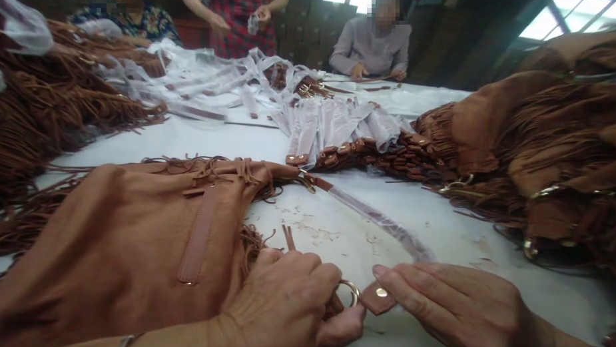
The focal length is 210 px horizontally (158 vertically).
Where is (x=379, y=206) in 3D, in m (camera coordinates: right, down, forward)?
(0.126, 0.080, 0.383)

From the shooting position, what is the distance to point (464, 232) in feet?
1.211

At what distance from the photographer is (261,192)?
341mm

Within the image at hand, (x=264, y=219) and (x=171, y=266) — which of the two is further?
(x=264, y=219)

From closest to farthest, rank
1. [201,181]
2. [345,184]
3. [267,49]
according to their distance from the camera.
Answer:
[201,181] → [345,184] → [267,49]

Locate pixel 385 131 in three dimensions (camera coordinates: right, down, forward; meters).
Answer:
(0.137, -0.097, 0.408)

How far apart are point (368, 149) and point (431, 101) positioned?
2.675ft

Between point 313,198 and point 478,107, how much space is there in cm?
40.2

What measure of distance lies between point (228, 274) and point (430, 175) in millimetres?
451

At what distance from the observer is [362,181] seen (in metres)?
0.452

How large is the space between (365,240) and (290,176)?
0.183 meters

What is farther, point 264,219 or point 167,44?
point 167,44

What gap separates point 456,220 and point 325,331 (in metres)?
0.357

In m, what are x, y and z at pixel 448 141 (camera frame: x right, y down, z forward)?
(0.291, -0.087, 0.484)

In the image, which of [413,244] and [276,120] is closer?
[413,244]

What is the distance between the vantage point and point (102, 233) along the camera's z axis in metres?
0.191

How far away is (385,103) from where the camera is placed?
3.128 feet

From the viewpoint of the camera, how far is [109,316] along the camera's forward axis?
0.144 meters

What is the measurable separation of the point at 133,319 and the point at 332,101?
26.65 inches

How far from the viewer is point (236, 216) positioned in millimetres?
251

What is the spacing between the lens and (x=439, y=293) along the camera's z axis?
0.502 feet

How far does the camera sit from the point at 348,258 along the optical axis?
271 mm

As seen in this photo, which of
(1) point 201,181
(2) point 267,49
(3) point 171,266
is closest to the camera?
(3) point 171,266
